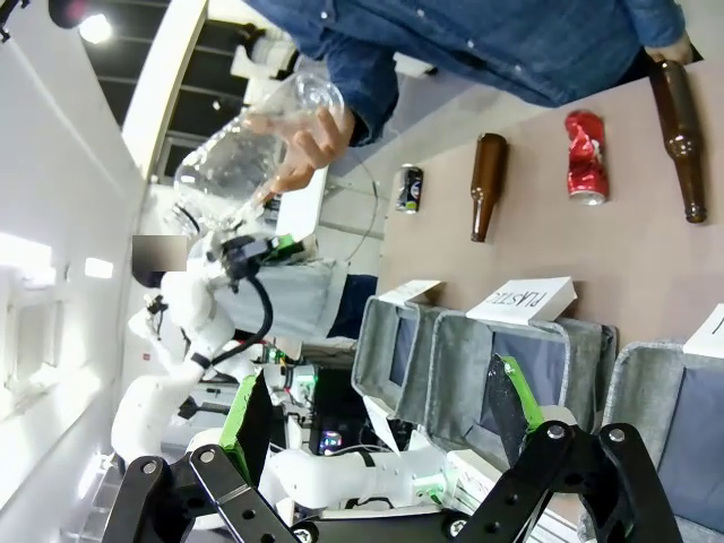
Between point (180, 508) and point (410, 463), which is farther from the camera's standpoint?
point (410, 463)

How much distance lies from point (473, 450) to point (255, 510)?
574 mm

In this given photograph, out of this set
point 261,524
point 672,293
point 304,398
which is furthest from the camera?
point 304,398

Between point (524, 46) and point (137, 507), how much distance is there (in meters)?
0.56

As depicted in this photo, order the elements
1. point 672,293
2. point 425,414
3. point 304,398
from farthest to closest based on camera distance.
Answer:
1. point 304,398
2. point 425,414
3. point 672,293

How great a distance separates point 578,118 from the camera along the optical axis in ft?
1.46

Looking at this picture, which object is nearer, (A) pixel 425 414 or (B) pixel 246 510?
(B) pixel 246 510

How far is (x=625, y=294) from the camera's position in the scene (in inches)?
15.63

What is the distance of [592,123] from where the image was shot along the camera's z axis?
44.0 centimetres

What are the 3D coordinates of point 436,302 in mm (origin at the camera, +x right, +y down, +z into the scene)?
(158, 38, 775)

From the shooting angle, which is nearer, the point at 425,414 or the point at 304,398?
the point at 425,414

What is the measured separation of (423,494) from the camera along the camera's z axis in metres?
0.81

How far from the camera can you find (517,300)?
0.48 meters

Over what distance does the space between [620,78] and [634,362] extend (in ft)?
1.32

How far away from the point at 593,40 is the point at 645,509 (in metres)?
0.54

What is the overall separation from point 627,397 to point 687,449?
0.323ft

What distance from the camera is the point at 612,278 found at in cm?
41.6

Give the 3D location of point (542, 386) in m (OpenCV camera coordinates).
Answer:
(0.247, 0.136, 0.490)

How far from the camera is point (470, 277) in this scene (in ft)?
2.27

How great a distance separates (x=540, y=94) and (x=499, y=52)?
0.396ft

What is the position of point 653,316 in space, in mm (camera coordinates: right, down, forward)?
(319, 36, 358)

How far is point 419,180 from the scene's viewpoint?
0.90 meters

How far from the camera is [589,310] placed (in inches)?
17.54
